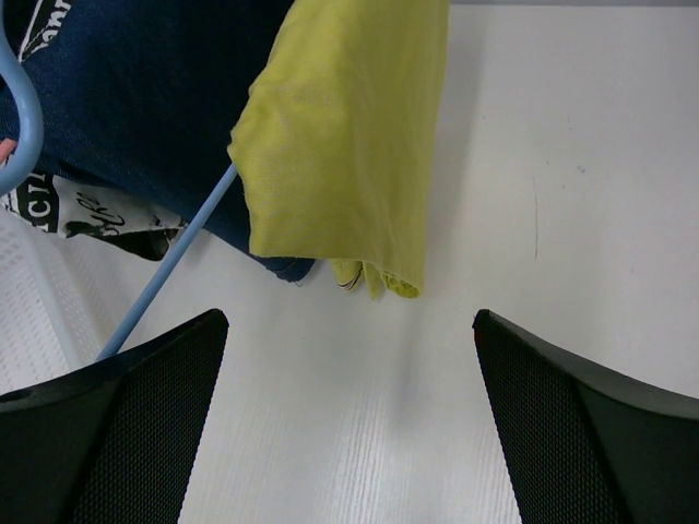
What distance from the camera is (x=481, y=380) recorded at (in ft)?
1.291

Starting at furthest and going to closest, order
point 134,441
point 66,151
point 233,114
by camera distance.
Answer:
point 233,114, point 66,151, point 134,441

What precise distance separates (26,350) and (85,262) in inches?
4.54

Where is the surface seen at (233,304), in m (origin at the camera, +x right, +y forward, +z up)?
(-0.128, 0.464, -0.049)

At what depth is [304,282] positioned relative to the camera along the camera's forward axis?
0.459m

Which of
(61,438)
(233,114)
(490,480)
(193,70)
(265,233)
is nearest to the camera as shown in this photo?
(61,438)

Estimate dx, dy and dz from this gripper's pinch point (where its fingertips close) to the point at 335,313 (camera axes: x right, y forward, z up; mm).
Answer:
(-14, 290, -39)

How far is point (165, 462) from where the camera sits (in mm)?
102

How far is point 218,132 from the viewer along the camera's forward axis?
0.271 m

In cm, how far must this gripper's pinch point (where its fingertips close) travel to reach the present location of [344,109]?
7.8

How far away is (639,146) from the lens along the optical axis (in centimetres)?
44.8

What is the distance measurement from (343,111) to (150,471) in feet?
0.441

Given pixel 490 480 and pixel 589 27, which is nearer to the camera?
pixel 490 480

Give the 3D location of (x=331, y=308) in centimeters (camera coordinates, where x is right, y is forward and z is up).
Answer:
(-2.0, 44.2, -5.0)

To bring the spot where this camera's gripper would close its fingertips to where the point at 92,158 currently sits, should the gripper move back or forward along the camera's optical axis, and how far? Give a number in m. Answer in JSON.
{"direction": "forward", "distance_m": 0.064}

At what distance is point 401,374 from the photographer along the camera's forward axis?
0.407m

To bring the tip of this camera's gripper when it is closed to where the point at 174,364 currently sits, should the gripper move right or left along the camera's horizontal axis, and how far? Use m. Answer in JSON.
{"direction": "left", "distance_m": 0.043}

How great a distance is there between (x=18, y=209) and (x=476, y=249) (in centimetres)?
37.2

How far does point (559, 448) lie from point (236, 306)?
16.18 inches

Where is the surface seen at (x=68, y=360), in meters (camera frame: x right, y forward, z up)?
(-0.308, 0.463, -0.112)

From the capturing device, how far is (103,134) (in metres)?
0.211

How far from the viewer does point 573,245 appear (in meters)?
0.423

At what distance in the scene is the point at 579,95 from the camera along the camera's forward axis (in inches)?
19.01

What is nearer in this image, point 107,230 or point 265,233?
point 265,233

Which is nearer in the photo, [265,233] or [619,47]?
[265,233]

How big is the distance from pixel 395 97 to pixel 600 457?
0.197 metres

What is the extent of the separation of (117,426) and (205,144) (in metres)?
0.214
